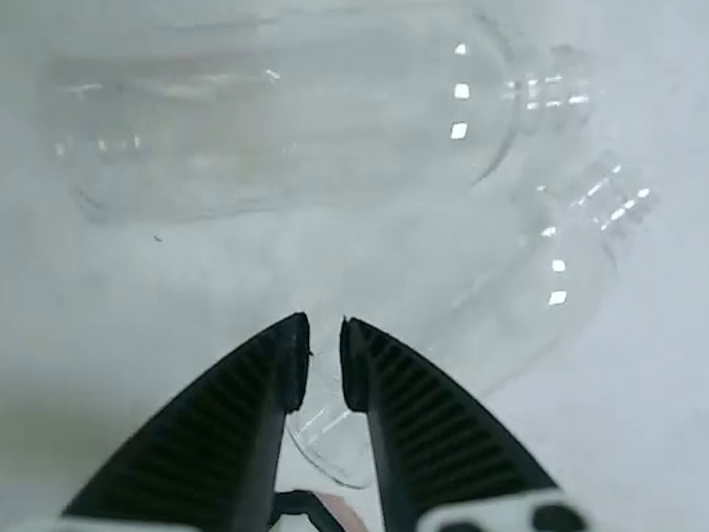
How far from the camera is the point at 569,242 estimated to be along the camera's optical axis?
18.8 centimetres

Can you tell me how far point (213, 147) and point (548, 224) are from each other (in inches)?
4.17

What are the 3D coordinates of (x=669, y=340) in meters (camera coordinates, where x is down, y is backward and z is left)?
(0.025, -0.195, -0.104)

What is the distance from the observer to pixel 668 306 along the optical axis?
0.19 m

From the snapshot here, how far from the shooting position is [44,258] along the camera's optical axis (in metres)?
0.20

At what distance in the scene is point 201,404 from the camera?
0.11 metres

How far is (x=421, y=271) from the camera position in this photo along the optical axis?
19.7 centimetres

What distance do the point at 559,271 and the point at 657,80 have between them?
0.06m

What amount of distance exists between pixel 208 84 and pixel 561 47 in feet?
0.33

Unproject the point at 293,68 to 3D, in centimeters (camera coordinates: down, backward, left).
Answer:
(-5.7, -17.4, 1.7)

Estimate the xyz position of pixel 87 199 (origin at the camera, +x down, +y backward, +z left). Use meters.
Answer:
(-0.020, -0.189, 0.082)

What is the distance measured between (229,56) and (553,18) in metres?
0.09

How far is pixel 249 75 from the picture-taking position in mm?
175

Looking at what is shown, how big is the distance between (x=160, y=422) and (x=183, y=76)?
0.11 meters

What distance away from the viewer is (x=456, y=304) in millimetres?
201

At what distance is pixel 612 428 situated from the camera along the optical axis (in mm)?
213

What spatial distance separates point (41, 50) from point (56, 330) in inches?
3.57

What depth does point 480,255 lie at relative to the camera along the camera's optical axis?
0.19 metres
